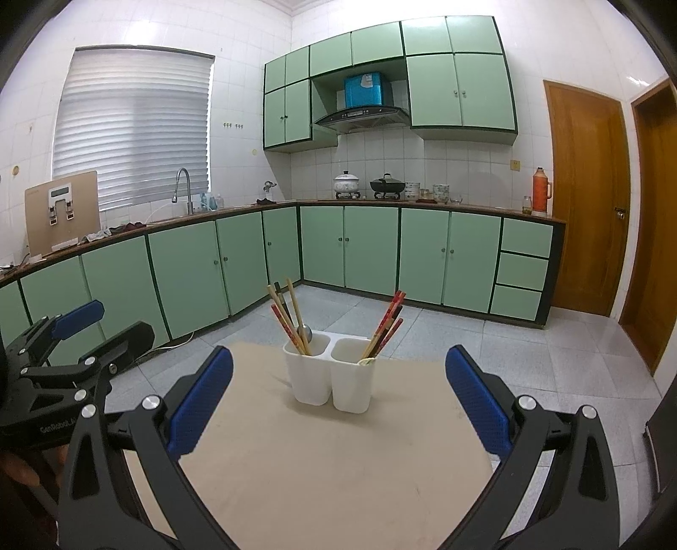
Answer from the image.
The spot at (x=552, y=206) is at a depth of 155.1 cm.
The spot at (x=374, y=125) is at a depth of 203.8 cm.
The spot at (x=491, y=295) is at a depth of 158.6 cm.
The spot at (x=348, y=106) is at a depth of 193.5 cm.
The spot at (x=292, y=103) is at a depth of 203.4 cm.
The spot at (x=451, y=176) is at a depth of 196.4 cm.
